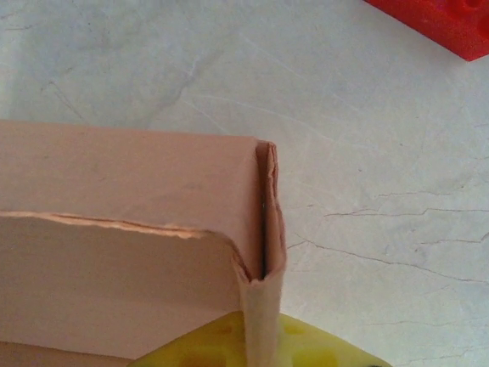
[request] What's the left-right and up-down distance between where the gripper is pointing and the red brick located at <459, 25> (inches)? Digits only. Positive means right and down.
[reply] 3.2, -3.1
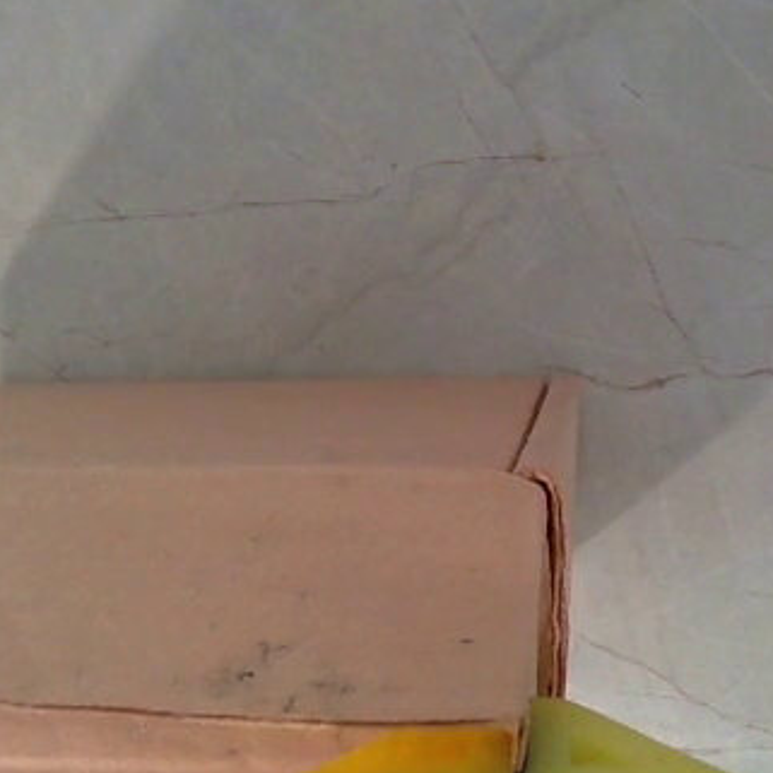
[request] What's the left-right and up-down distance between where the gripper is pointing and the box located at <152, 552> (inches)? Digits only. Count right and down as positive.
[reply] -1.7, -0.3
